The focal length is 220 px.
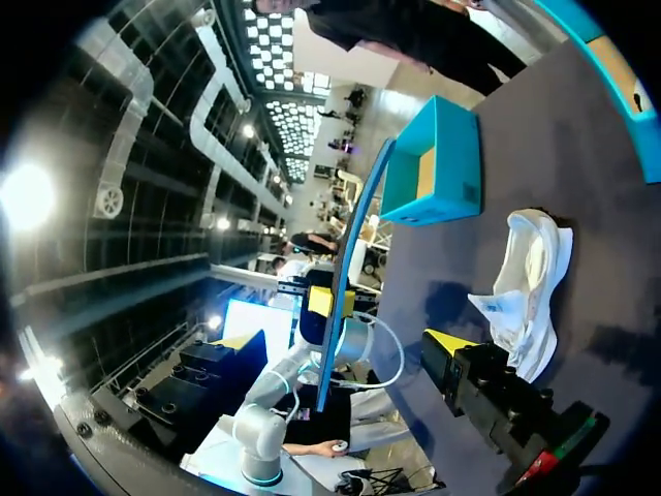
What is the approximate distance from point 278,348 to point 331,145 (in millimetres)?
7087

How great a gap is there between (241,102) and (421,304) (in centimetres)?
775.2

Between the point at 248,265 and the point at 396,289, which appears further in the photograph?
the point at 248,265

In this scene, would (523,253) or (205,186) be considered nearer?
(523,253)

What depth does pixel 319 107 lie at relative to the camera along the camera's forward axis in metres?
6.53

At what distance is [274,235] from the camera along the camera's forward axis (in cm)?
763.1

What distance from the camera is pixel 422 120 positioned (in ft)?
1.74

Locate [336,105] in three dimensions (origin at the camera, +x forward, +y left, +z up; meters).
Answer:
(6.451, 0.322, 5.272)

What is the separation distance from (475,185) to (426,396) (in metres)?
0.56

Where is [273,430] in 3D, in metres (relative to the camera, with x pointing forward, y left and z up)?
(0.358, 0.166, -0.406)

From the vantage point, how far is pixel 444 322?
503 mm

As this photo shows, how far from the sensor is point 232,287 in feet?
22.85

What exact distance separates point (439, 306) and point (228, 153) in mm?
7450

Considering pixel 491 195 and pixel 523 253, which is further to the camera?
pixel 491 195

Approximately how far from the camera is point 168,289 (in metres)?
4.50

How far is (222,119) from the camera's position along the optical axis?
4.93 m

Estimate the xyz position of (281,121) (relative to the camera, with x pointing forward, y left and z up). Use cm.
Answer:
(673.4, 236.2, 491.1)

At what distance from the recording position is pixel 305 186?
7.28m

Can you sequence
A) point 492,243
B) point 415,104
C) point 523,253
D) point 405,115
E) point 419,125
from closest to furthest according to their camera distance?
point 523,253 < point 492,243 < point 419,125 < point 415,104 < point 405,115

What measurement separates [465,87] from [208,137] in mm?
6163

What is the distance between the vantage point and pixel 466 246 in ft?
1.56

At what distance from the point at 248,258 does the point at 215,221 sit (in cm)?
188.1

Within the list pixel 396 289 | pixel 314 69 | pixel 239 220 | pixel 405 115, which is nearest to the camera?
pixel 396 289
